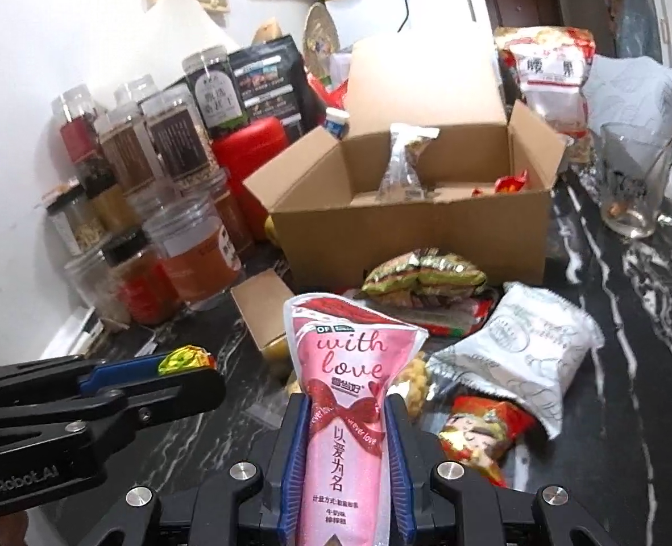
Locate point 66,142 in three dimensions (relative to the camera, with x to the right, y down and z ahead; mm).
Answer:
(-355, -184, 339)

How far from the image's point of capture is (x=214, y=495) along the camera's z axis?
0.064 metres

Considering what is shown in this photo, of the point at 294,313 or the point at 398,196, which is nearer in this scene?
the point at 294,313

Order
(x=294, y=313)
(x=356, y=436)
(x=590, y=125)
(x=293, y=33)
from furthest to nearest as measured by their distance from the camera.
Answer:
(x=293, y=33), (x=590, y=125), (x=294, y=313), (x=356, y=436)

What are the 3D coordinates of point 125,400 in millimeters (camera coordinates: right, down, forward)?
(-73, 42, 100)

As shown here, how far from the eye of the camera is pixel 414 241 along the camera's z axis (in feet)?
0.891

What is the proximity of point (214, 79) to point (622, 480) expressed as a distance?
51.6 cm

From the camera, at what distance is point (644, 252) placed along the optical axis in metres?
0.256

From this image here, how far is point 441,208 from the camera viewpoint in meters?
0.245

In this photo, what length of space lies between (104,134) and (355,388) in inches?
15.70

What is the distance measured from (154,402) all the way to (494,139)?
1.536 ft

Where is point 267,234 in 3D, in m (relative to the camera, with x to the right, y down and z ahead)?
(-0.083, -0.048, 0.420)

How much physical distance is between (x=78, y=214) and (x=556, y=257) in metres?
0.541

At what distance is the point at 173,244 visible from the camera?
328mm

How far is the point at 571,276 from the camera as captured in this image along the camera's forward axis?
261mm

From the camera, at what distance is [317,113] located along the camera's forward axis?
50.7cm

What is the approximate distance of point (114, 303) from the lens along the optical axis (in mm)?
379

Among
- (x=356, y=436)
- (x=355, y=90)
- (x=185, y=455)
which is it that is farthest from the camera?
(x=355, y=90)

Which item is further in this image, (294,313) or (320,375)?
(294,313)

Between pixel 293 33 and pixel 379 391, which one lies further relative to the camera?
pixel 293 33

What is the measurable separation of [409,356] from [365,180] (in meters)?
0.403

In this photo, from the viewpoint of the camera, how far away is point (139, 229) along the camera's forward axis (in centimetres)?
34.6

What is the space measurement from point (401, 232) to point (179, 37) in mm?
582
